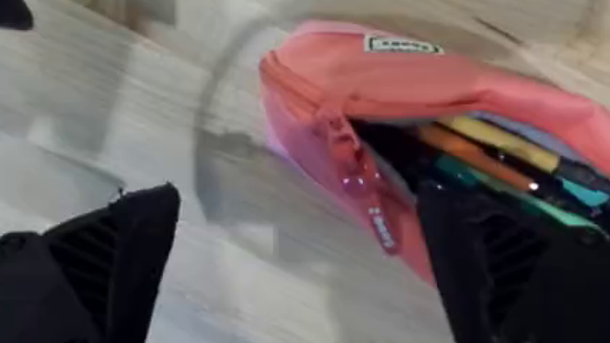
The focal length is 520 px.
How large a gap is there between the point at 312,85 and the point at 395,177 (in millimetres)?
52

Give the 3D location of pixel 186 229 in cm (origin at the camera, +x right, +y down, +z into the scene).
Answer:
(-7.4, 3.6, 32.6)

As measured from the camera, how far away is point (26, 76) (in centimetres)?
30.9

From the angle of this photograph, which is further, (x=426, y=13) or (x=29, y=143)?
(x=29, y=143)

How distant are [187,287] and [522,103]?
0.227m

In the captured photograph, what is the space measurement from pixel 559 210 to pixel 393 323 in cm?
12.2

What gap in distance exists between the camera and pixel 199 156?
0.314m

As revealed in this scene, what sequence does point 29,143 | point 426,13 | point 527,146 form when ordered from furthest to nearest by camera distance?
point 29,143, point 426,13, point 527,146

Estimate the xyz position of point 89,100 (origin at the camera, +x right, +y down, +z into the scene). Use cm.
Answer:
(-12.9, -4.2, 31.0)

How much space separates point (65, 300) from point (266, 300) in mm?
221

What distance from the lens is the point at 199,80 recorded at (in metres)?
0.303

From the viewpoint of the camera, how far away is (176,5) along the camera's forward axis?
11.57 inches

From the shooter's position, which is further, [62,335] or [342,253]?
[342,253]

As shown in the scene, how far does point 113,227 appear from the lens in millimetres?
156

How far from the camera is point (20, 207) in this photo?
0.330 meters

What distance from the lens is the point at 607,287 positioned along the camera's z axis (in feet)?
0.405

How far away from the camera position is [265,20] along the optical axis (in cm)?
29.3

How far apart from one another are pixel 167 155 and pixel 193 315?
10.7 cm

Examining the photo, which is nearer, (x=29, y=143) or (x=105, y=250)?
(x=105, y=250)

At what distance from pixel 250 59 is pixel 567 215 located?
0.623ft

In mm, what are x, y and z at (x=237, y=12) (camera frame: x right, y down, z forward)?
(-38, -90, 293)

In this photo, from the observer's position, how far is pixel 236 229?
32.4 cm

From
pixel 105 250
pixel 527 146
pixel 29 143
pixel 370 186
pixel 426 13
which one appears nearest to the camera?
pixel 105 250
